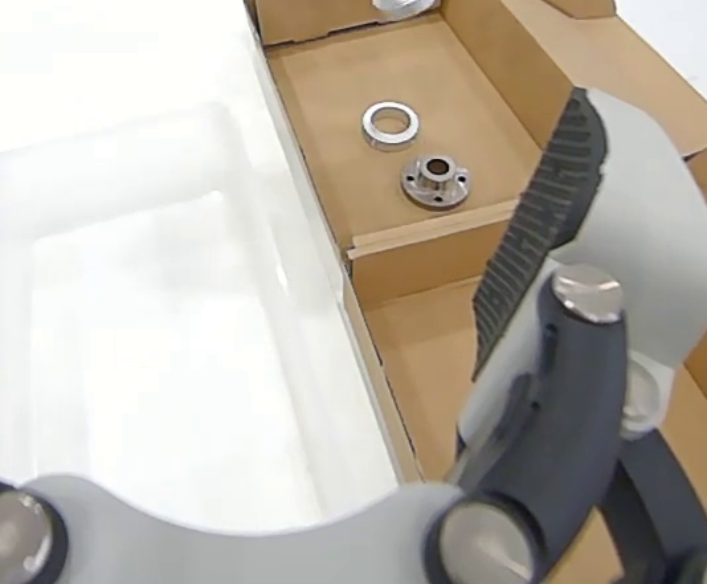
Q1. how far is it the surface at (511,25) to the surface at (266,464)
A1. About 424 mm, straight-line.

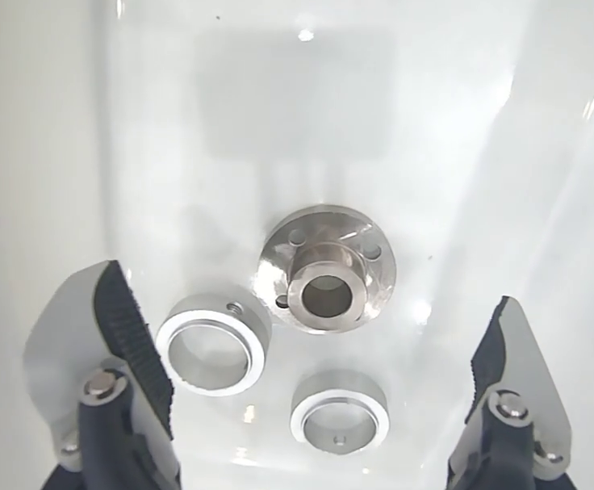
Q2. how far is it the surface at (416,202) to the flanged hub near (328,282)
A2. About 47 mm, straight-line.

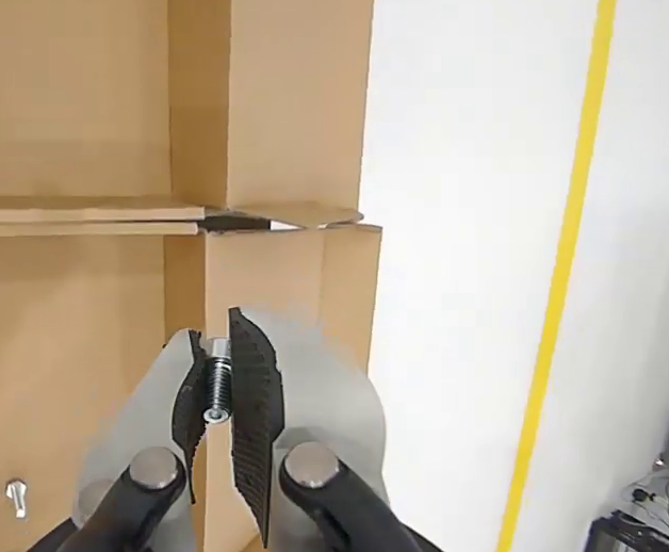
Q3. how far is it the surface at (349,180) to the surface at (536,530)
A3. About 2197 mm, straight-line.

